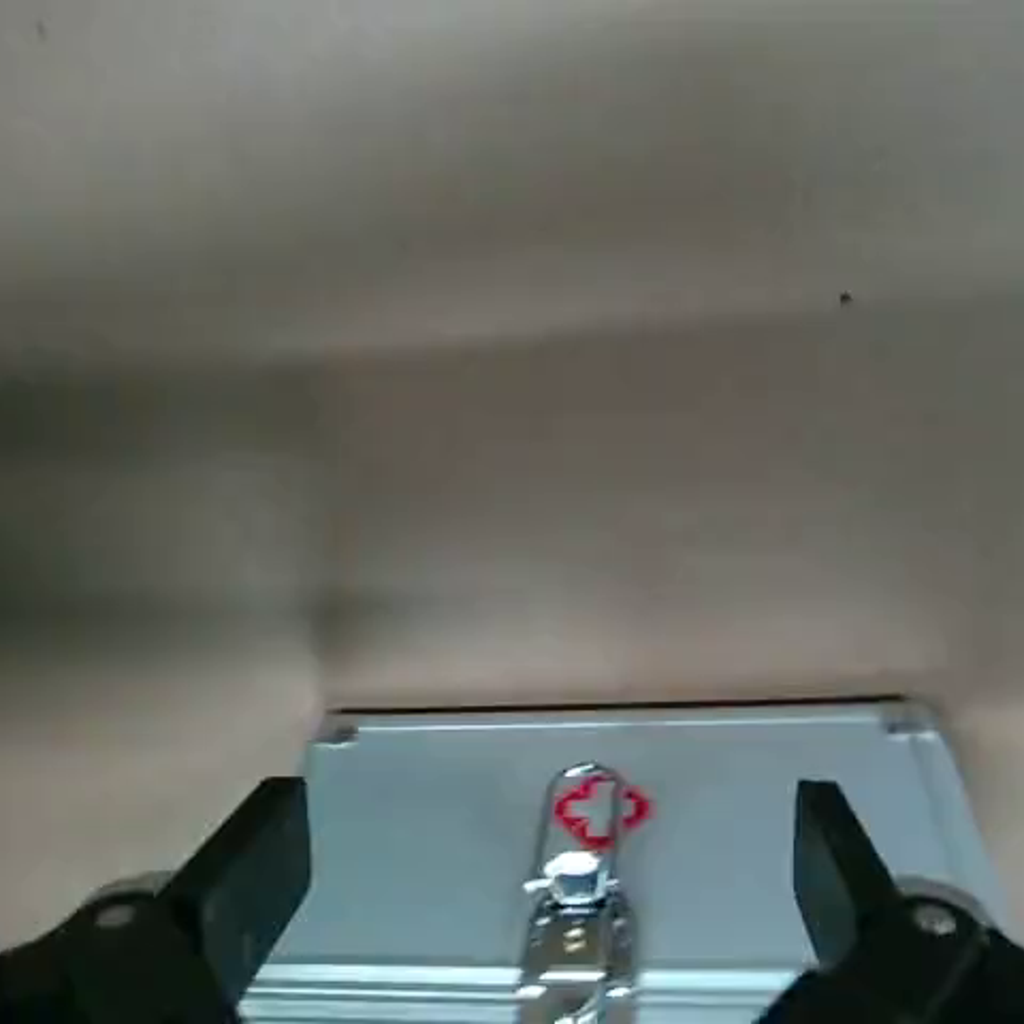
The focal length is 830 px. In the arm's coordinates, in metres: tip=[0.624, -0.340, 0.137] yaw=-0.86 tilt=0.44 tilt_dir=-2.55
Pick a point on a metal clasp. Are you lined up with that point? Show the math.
Metal clasp: pixel (581, 929)
Going straight down, the gripper lands at: (603, 454)
Gap right in the picture ≈ -0.001 m
Gap up in the picture ≈ -0.099 m
Picture right, in the arm's axes = (cos(yaw), sin(yaw)) = (cos(-0.86), sin(-0.86)) = (0.652, -0.758)
Picture up, in the arm's axes = (-sin(yaw), cos(yaw)) = (0.758, 0.652)
Move = gap right * picture right + gap up * picture up = -0.001 * (0.652, -0.758) + (-0.099) * (0.758, 0.652) = (-0.076, -0.064) m
New position = tip + move = (0.624, -0.340) + (-0.076, -0.064) = (0.548, -0.404) m
Distance to move = sqrt((-0.076)^2 + (-0.064)^2) = 0.099 m
Lined up (within 0.02 m)? 0.099 >= 0.02, so no
